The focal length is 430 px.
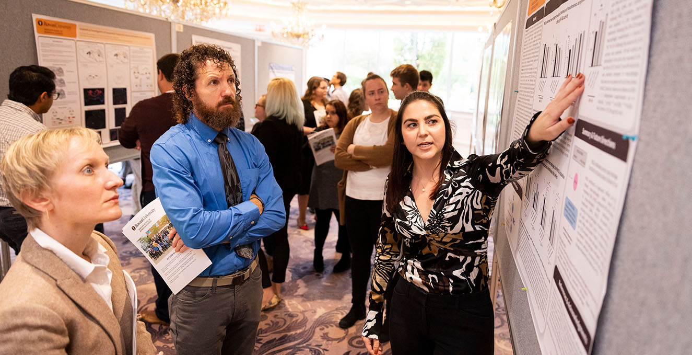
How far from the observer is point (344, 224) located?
130 inches

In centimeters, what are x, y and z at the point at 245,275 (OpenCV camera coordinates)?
(-41, 40, 175)

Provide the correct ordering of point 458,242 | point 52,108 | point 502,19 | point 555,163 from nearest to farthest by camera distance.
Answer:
point 555,163 < point 458,242 < point 502,19 < point 52,108

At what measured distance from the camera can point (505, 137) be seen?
72.6 inches

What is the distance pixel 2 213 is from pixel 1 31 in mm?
1094

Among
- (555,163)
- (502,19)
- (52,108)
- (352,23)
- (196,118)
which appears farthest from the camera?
(352,23)

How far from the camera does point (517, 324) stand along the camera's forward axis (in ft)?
4.18

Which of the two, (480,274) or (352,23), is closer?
(480,274)

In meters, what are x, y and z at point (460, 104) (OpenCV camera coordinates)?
(3.31, -2.11, 12.46)

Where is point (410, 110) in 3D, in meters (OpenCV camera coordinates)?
(0.24, -0.25, 1.63)

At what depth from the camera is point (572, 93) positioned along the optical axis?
833mm

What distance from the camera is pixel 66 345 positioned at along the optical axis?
3.34 ft

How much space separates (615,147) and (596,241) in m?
0.14

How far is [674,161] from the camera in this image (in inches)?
18.7

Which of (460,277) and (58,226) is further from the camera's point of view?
(460,277)

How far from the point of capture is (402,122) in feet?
5.47

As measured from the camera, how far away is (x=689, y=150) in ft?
1.48

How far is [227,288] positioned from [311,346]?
1340 mm

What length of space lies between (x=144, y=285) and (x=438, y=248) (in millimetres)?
2922

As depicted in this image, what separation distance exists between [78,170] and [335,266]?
3.05 metres

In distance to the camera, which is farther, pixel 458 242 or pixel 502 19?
pixel 502 19

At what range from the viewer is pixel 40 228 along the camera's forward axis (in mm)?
1118

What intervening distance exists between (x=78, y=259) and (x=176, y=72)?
0.90m
